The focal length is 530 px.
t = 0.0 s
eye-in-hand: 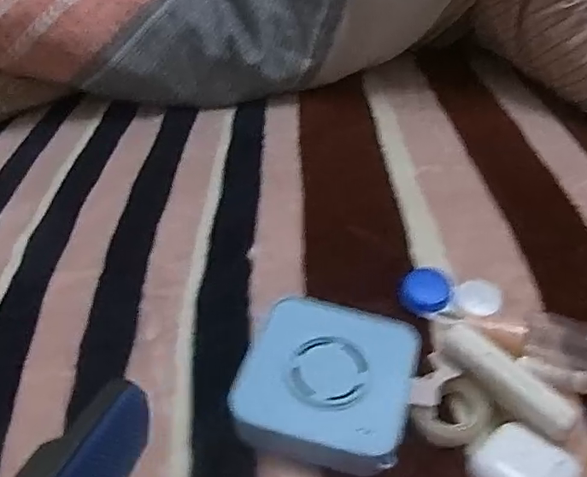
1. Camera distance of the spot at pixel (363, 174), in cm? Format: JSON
{"value_cm": 43.6}
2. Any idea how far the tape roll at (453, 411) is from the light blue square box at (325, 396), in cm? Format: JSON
{"value_cm": 7.5}
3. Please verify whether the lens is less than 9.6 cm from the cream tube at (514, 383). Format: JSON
{"value": false}
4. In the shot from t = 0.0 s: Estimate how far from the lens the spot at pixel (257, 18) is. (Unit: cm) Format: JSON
{"value_cm": 50.3}
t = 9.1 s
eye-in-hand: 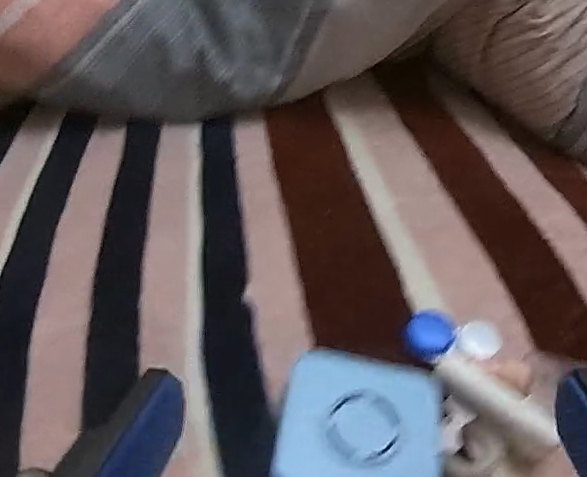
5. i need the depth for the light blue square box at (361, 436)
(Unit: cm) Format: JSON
{"value_cm": 24.1}
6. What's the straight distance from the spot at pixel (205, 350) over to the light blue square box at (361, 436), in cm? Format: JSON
{"value_cm": 10.8}
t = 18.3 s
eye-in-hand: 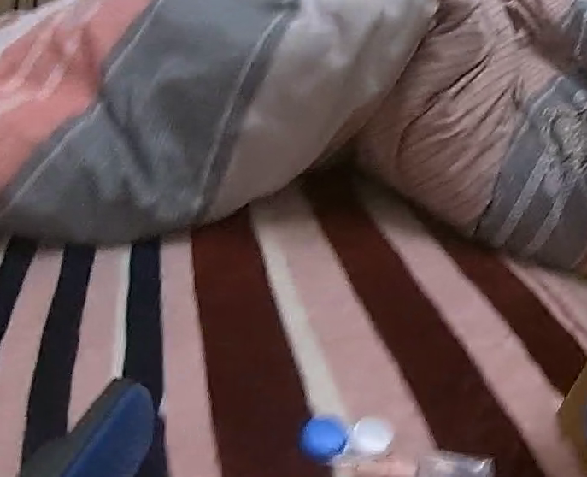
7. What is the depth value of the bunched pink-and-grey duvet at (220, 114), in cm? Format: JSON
{"value_cm": 53.3}
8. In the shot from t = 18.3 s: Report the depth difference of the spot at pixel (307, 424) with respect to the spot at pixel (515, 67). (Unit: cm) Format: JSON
{"value_cm": -28.8}
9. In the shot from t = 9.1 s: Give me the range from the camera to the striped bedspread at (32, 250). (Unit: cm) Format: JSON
{"value_cm": 33.7}
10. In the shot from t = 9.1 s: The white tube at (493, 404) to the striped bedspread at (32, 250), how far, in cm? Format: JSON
{"value_cm": 31.4}
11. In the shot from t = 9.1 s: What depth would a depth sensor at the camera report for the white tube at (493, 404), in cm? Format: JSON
{"value_cm": 26.4}
